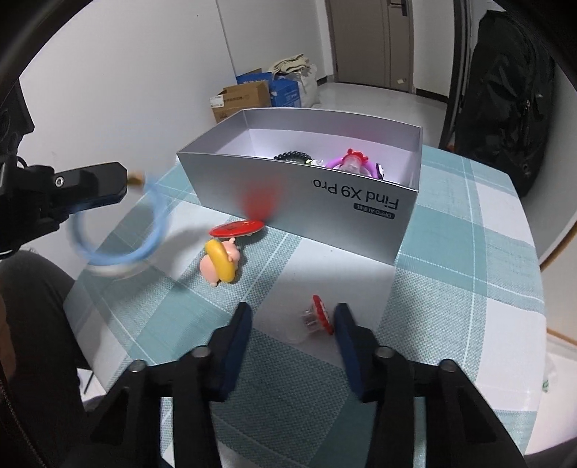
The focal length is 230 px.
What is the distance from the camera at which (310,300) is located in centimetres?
13.2

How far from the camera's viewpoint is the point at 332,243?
0.153 metres

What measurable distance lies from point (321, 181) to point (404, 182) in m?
0.110

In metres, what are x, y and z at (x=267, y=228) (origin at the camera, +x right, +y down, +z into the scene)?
(-0.016, -0.004, 0.177)

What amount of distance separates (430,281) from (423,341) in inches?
1.65

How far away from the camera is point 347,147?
0.632 ft

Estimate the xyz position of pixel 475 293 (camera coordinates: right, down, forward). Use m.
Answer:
(0.127, 0.037, 0.110)

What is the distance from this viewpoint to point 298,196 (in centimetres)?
13.6

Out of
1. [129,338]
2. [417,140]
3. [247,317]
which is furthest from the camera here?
[417,140]

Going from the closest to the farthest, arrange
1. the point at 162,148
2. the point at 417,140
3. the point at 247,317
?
the point at 247,317 → the point at 417,140 → the point at 162,148

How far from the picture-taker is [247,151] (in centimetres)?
24.3

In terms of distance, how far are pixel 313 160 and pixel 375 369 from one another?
0.601 feet

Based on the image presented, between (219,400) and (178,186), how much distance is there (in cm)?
24.4

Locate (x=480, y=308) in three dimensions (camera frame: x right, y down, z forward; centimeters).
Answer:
(12.7, 4.6, 10.2)

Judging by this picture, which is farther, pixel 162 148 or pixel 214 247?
pixel 162 148

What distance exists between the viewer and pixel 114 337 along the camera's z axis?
12.6cm

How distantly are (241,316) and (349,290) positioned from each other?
69mm

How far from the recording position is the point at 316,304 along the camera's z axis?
4.33 inches

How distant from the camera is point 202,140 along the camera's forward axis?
186 mm

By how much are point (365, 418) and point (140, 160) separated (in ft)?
3.544

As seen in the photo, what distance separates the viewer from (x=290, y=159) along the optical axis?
0.227 metres

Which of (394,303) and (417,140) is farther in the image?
(417,140)

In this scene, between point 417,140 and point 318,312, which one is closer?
point 318,312
